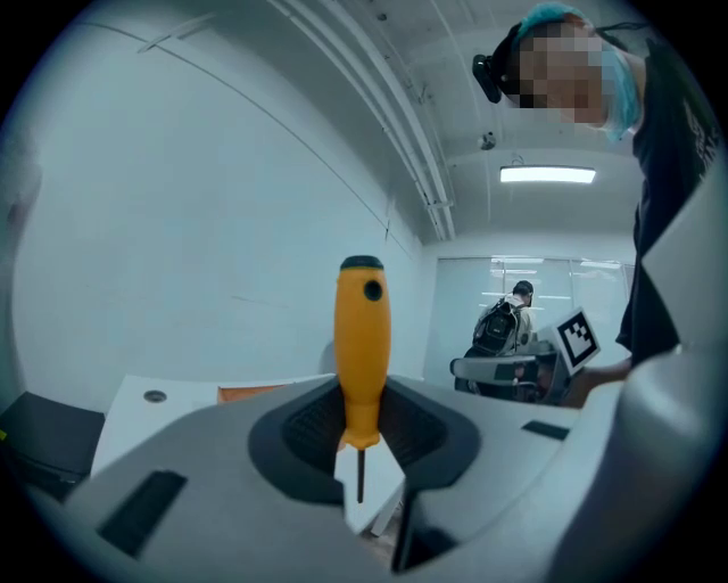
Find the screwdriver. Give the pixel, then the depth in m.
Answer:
x=362, y=341, 0.08 m
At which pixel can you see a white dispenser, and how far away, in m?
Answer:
white dispenser not found
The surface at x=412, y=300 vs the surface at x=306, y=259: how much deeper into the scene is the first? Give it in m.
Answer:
1.45
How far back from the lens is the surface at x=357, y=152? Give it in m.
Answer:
1.39
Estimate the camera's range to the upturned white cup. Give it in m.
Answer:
not in frame
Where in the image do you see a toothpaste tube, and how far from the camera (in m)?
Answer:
not found
